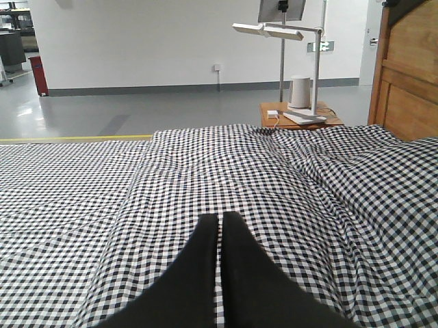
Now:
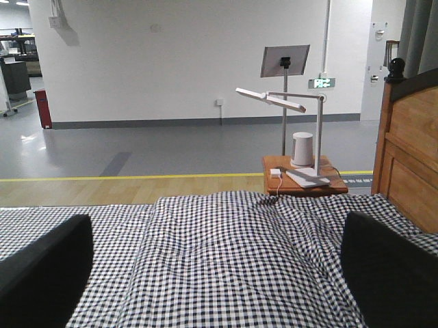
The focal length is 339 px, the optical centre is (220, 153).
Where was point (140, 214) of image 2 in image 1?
[137, 147]
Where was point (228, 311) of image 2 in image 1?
[223, 202]
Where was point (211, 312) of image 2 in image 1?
[207, 204]
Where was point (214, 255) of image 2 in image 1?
[210, 167]
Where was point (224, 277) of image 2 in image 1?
[220, 181]
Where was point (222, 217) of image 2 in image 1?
[218, 141]
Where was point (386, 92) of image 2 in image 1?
[384, 18]
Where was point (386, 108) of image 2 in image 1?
[383, 34]
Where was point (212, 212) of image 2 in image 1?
[209, 138]
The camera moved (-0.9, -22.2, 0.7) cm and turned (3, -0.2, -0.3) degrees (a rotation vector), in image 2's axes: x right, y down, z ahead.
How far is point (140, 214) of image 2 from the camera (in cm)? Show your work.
Match in image 1: (137, 147)
Lens distortion: small
Corrected for the turn = (137, 147) rotated by (-3, 0.2, 0.3) degrees = (138, 164)
Shift in y = 164 − 214 = -50 px
Pixels from centre = 164 − 153 = 11 px
Depth = (focal length × move down − pixels from centre × move ahead) / shift = (339 × (-22.2) − 11 × 0.7) / (-50) = (-7525.8 − 7.7) / (-50) = -7533.5 / (-50) = 150.7 cm
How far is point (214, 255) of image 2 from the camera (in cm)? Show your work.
Match in image 1: (210, 167)
Lens distortion: small
Corrected for the turn = (210, 167) rotated by (-3, 0.2, 0.3) degrees = (211, 185)
Shift in y = 185 − 255 = -70 px
Pixels from centre = 185 − 153 = 32 px
Depth = (focal length × move down − pixels from centre × move ahead) / shift = (339 × (-22.2) − 32 × 0.7) / (-70) = (-7525.8 − 22.4) / (-70) = -7548.2 / (-70) = 107.8 cm
